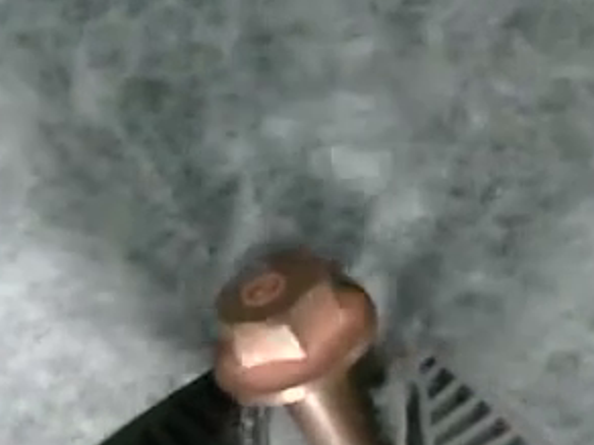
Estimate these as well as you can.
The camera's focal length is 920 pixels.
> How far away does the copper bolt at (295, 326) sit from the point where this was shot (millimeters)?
106 mm
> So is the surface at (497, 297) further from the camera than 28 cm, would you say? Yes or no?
no
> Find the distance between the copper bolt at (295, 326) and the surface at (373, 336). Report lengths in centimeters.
1.1 cm
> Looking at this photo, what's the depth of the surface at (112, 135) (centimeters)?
10.6 cm
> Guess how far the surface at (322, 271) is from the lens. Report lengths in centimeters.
11.1 cm
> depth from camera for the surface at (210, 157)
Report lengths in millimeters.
107 mm
